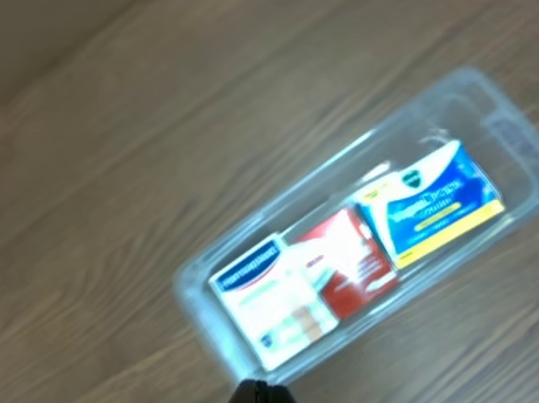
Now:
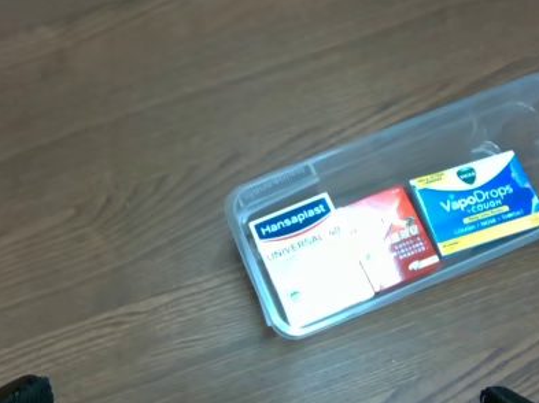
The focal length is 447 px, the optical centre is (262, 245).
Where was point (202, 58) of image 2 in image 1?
[136, 108]
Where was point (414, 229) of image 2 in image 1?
[367, 249]
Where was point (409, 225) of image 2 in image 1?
[362, 245]
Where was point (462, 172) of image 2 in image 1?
[407, 176]
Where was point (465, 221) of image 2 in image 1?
[417, 228]
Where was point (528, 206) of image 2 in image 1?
[480, 197]
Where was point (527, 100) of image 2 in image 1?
[456, 90]
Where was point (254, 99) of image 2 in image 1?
[195, 139]
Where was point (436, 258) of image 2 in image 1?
[393, 273]
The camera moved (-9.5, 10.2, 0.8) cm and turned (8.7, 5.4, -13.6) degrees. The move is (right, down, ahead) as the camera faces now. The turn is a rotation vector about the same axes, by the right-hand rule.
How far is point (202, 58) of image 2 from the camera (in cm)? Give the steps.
Match in image 1: (136, 108)
Lens distortion: small
Without the rotation = (136, 108) rotated by (-8.7, -5.4, 13.6) degrees = (123, 146)
Shift in y = 146 - 58 = 88 px
Pixels from centre = 146 - 245 = -99 px
Depth = (focal length * move down - pixels from centre * move ahead) / shift = (447 * 10.2 - (-99) * 0.8) / 88 = (4559.4 - (-79.2)) / 88 = 4638.6 / 88 = 52.7 cm
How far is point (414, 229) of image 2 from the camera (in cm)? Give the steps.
Match in image 1: (367, 249)
Lens distortion: small
Without the rotation = (367, 249) rotated by (-8.7, -5.4, 13.6) degrees = (313, 336)
Shift in y = 336 - 229 = 107 px
Pixels from centre = 336 - 245 = 91 px
Depth = (focal length * move down - pixels from centre * move ahead) / shift = (447 * 10.2 - 91 * 0.8) / 107 = (4559.4 - 72.8) / 107 = 4486.6 / 107 = 41.9 cm
